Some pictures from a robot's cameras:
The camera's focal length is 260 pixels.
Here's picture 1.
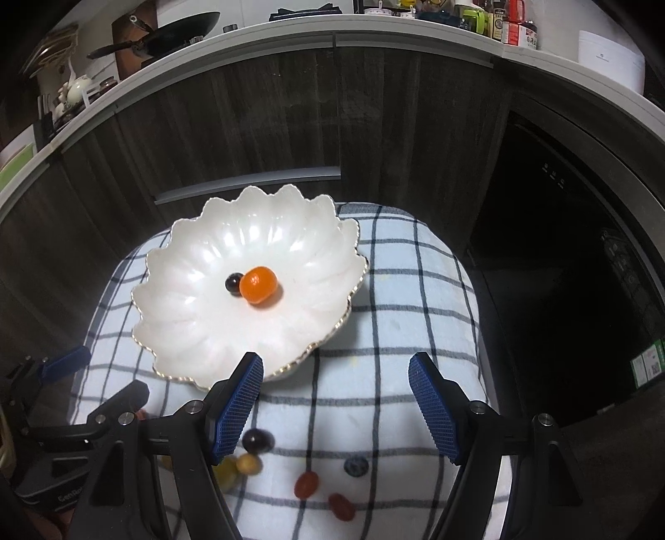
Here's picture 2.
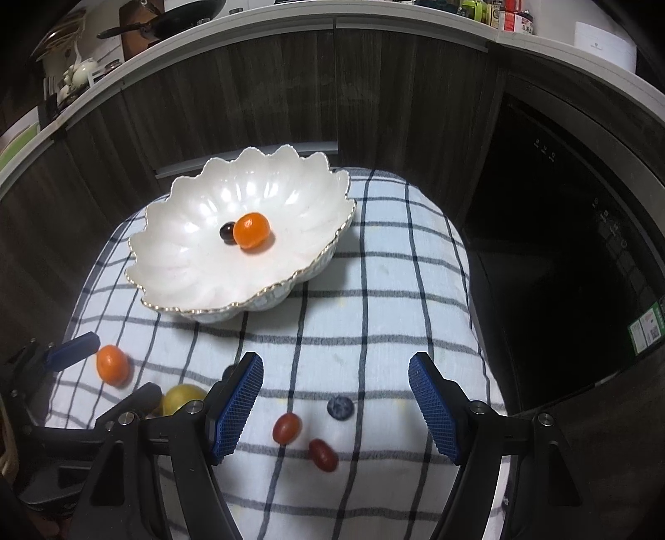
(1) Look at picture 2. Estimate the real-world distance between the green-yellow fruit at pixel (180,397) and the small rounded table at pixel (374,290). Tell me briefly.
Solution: I'd say 20.9 centimetres.
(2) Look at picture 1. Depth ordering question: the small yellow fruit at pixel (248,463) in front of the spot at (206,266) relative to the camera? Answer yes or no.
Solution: Yes
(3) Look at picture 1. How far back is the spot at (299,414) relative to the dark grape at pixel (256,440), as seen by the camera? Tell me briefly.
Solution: I'd say 3.4 centimetres.
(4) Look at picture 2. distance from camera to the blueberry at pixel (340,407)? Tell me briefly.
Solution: Depth: 18.4 centimetres.
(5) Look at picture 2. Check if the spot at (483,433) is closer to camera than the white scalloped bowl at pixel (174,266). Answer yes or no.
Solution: Yes
